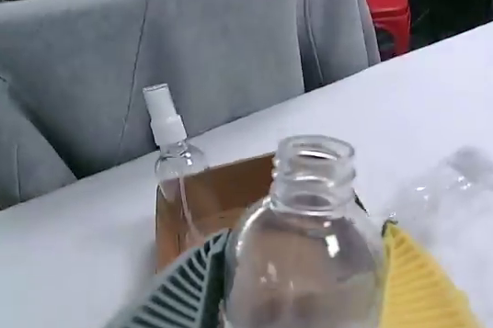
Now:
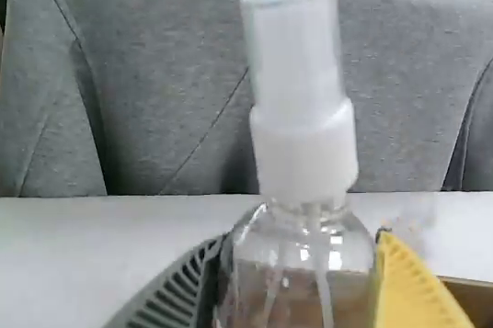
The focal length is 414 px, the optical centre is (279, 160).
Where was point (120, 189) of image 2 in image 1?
[86, 173]
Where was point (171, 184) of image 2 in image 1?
[118, 156]
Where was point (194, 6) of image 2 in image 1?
[80, 34]
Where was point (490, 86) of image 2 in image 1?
[311, 6]
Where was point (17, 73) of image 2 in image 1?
out of view
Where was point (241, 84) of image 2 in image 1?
[136, 72]
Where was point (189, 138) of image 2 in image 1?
[118, 121]
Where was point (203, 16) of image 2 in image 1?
[89, 38]
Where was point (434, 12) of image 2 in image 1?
out of view
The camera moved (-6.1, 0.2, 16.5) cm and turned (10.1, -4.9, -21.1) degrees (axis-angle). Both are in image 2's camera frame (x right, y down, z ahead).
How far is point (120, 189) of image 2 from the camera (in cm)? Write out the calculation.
Same point in image 1: (86, 173)
Lens distortion: small
With the camera's turn undone = (86, 173) rotated by (-10.1, 4.9, 21.1) degrees = (121, 181)
Parallax in y = 181 - 189 = -8 px, too small to triangulate
Estimated depth: about 38.9 cm
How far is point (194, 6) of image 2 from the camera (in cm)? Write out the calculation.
Same point in image 1: (80, 34)
Lens distortion: small
With the camera's turn undone = (80, 34) rotated by (-10.1, 4.9, 21.1) degrees = (170, 60)
Parallax in y = 60 - 6 = 54 px
Pixels from centre = 60 - 160 = -100 px
Depth = (focal length * move down - pixels from centre * move ahead) / parallax = (414 * 0.2 - (-100) * 16.5) / 54 = (82.8 - (-1650)) / 54 = 1732.8 / 54 = 32.1 cm
